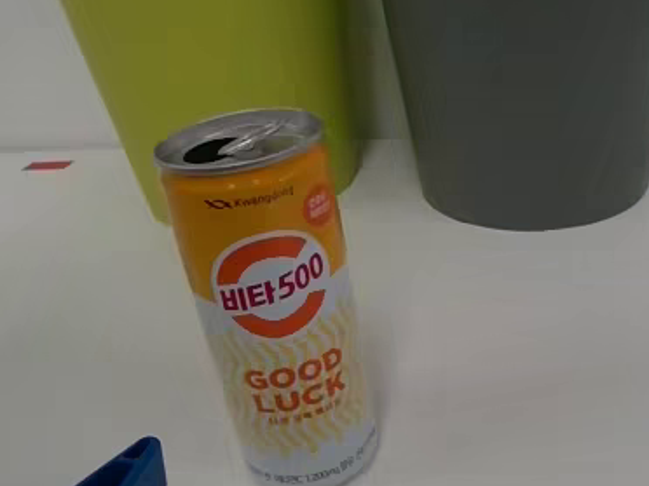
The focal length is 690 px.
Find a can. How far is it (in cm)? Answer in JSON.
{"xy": [257, 225], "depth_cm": 19.5}
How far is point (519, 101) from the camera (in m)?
0.378
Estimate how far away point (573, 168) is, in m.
0.399
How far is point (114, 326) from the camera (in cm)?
37.6
